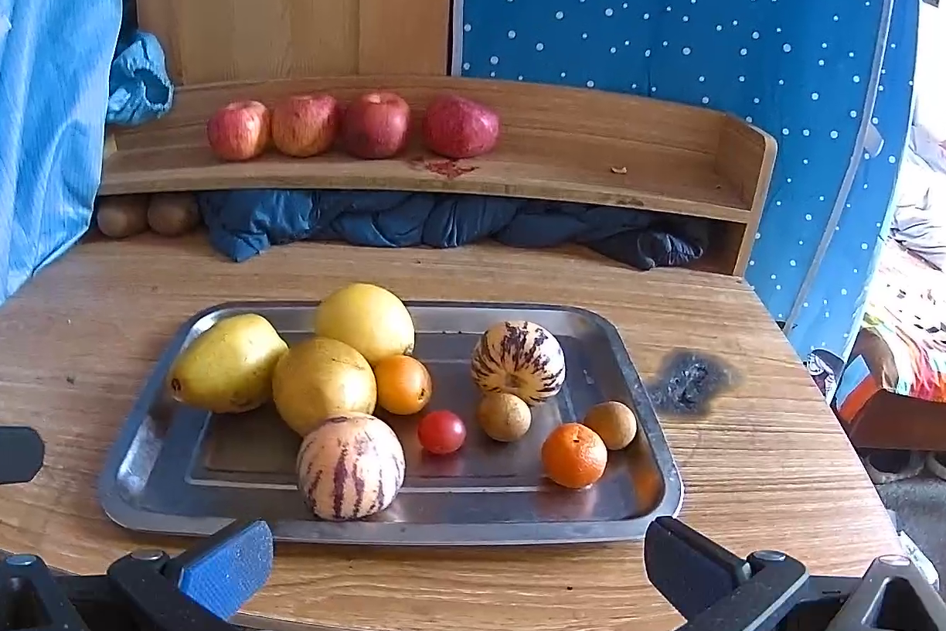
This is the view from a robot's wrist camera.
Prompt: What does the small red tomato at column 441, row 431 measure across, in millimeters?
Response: 26 millimeters

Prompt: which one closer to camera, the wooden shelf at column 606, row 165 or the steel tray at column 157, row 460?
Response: the steel tray

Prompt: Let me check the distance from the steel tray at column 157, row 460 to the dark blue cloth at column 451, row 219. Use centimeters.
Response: 31.7 centimeters

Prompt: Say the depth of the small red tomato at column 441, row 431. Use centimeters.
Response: 29.9 centimeters

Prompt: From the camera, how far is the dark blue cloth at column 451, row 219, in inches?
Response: 19.3 inches

